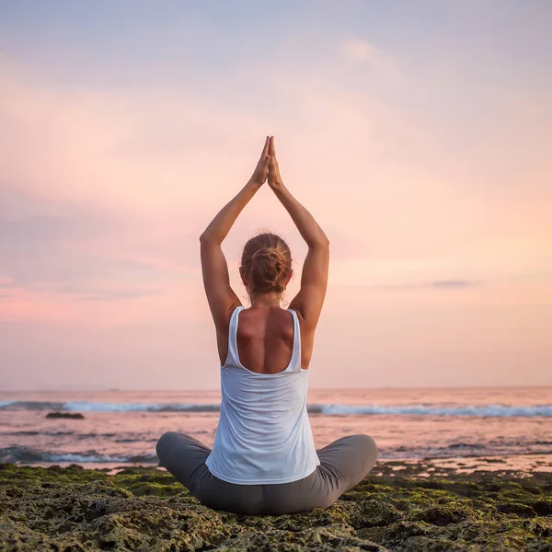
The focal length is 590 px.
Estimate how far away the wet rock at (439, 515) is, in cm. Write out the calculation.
Edge pixels: (410, 516), (477, 516)
Actual size ~ 39.6 cm
Size in pixels = 477 - 410 = 67 px
Distance = focal length * actual size / size in pixels = 590 * 39.6 / 67 = 348.7 cm
